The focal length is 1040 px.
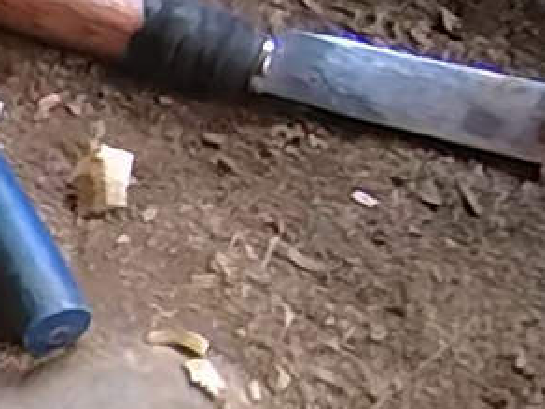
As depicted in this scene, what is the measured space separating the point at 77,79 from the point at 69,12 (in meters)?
0.032

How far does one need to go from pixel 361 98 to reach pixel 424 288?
0.091 m

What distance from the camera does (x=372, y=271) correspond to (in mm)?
427

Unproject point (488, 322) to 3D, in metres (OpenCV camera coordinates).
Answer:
(0.084, 0.045, 0.418)

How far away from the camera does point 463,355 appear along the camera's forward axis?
1.343 ft

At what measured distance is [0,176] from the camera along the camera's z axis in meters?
0.401

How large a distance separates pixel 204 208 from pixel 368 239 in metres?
0.069

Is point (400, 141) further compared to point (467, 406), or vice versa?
point (400, 141)

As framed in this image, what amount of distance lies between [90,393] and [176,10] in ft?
0.567

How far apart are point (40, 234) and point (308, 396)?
4.58 inches

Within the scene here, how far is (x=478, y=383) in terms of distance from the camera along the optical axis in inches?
15.91

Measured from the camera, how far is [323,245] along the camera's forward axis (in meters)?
0.432

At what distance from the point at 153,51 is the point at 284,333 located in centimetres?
13.7

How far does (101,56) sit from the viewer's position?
0.463 m

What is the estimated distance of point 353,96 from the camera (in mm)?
463

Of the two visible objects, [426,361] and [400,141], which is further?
[400,141]

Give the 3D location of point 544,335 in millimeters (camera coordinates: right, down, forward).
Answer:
(105, 50, 417)

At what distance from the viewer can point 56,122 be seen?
1.484ft

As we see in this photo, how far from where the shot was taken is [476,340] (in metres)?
0.413

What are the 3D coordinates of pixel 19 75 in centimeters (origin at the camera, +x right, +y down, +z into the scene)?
(-11.5, -5.8, 46.3)
